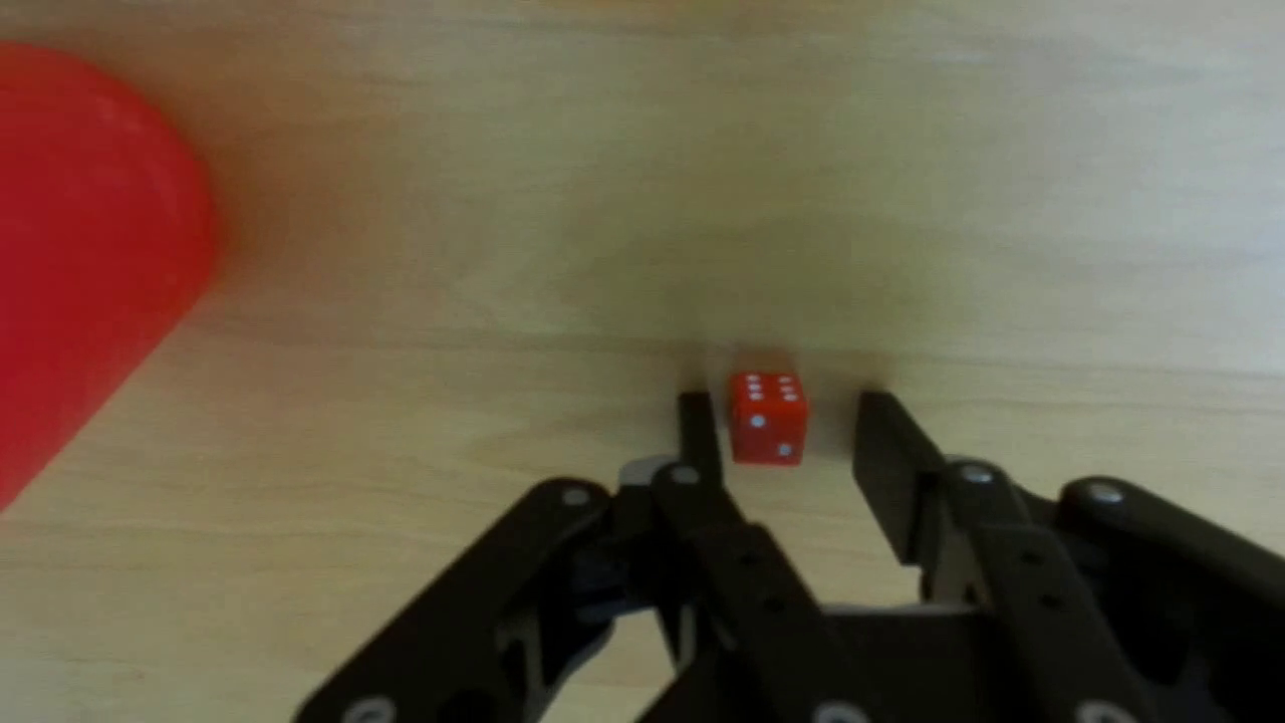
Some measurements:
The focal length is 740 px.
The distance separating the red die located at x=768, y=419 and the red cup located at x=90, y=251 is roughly twelve centimetres.
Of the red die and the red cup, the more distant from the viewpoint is the red die.
